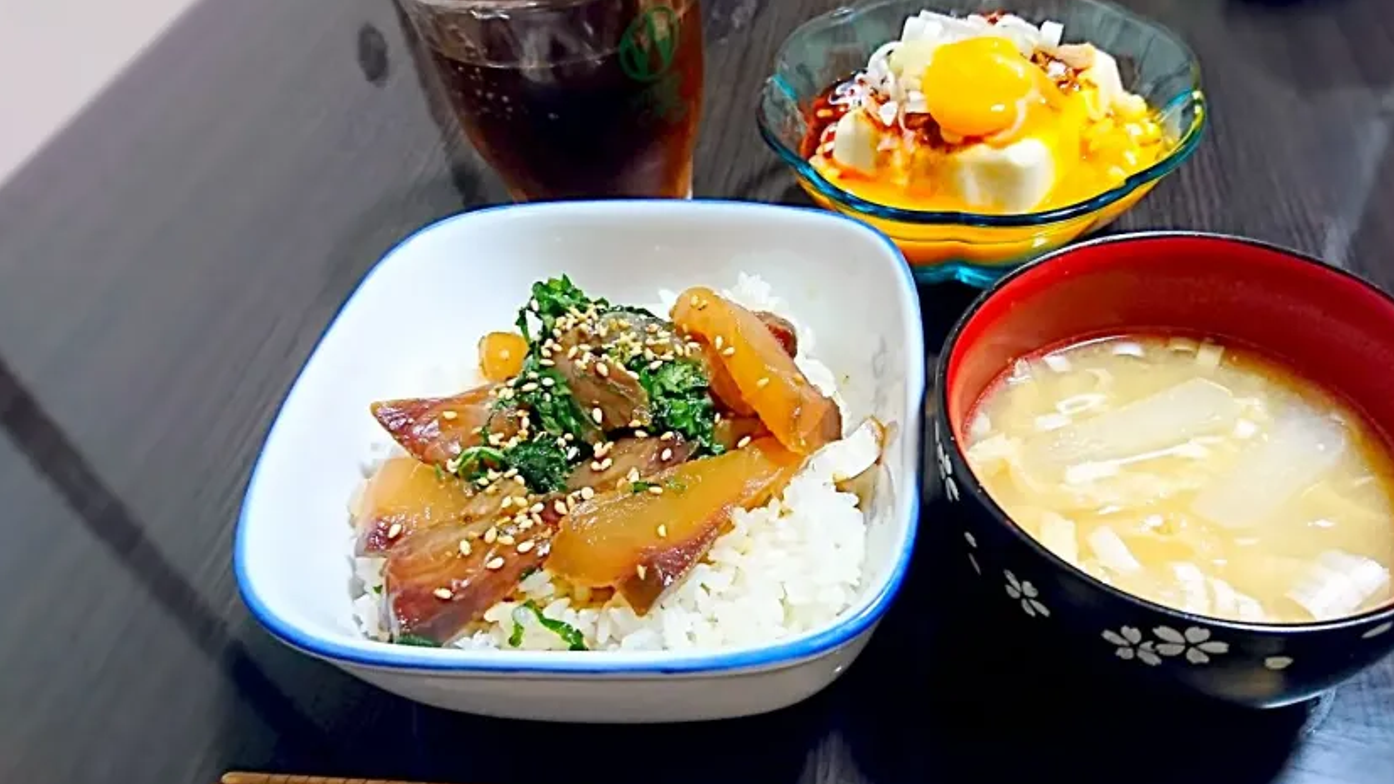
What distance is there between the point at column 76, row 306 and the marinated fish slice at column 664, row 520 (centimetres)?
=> About 23.1 cm
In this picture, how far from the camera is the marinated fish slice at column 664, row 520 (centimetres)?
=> About 30.2 cm
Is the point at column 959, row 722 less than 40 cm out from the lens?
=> Yes
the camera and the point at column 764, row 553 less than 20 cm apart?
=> No
